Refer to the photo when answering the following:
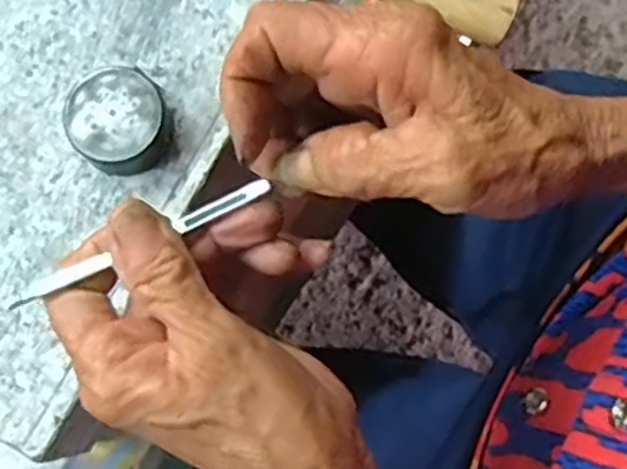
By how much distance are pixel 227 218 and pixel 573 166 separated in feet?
0.349

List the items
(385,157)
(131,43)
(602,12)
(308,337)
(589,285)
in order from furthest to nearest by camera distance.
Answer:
(602,12), (308,337), (589,285), (131,43), (385,157)

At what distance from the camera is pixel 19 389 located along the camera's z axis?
0.299m

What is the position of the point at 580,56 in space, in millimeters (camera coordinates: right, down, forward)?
(323, -216, 969)

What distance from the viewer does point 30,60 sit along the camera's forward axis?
32.3 centimetres

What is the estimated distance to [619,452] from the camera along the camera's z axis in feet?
0.928

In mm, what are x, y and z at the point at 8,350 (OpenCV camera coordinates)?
(-117, 45, 302)

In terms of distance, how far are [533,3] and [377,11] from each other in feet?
2.725

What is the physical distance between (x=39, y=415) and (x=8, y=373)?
0.020m

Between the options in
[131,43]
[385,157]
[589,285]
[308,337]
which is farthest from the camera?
[308,337]

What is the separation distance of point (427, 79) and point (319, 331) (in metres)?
0.299

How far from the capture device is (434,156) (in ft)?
0.711

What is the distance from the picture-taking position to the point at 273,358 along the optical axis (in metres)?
0.233

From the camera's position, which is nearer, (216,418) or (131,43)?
(216,418)

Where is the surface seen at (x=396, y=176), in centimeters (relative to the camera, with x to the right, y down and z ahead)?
(2.3, -1.6, 22.4)

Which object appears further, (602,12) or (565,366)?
(602,12)

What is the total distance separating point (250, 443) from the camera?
0.226 meters

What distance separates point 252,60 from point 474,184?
0.072 meters

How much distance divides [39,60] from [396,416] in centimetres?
26.1

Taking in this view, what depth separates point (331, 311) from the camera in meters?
0.500

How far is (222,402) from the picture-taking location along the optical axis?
226 mm

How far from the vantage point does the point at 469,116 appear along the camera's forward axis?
0.723ft

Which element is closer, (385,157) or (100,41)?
(385,157)
